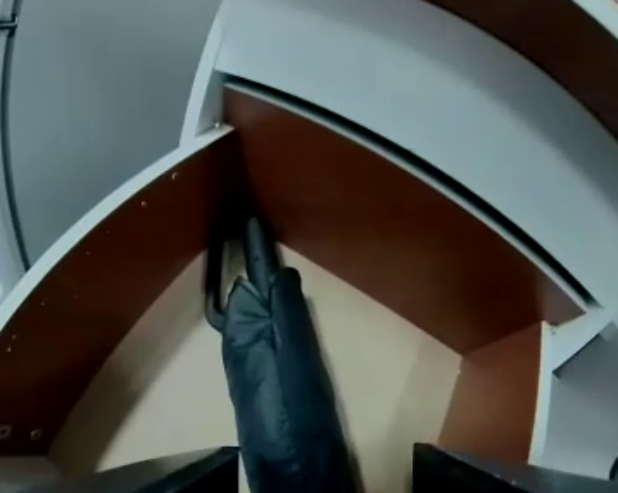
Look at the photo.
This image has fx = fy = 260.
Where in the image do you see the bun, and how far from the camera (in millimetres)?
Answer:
not in the image
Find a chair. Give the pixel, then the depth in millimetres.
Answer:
no chair visible
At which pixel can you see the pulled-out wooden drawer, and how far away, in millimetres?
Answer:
[94, 326], 149 millimeters
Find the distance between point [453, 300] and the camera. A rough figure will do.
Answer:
189 millimeters
